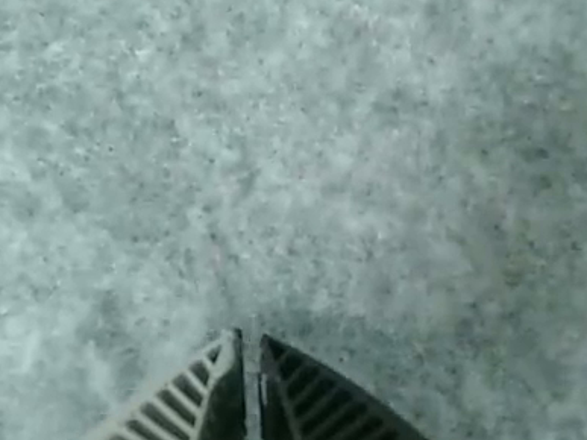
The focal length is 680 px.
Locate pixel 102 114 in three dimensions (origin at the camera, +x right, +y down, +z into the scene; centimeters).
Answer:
(-3.5, -1.9, 12.8)

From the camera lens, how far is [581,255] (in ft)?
0.444

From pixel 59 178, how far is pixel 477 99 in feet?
0.263

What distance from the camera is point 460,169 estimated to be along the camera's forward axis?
13.4 centimetres

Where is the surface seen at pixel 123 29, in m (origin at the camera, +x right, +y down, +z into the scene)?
(-0.031, -0.034, 0.129)

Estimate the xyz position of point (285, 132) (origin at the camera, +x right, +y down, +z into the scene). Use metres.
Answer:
(-0.001, -0.016, 0.131)

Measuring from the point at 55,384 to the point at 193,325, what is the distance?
0.027 metres

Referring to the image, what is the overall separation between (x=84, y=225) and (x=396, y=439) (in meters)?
0.069

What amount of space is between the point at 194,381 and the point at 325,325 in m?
0.031

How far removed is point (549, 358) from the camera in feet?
0.439

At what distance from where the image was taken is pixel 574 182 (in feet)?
0.446

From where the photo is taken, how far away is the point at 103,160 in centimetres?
12.8

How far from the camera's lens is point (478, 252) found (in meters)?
0.133

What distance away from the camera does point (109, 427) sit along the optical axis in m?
0.098

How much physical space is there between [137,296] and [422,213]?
2.22 inches

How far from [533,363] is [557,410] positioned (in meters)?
0.011

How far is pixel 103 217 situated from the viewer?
12.7cm

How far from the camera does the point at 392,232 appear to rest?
132 millimetres
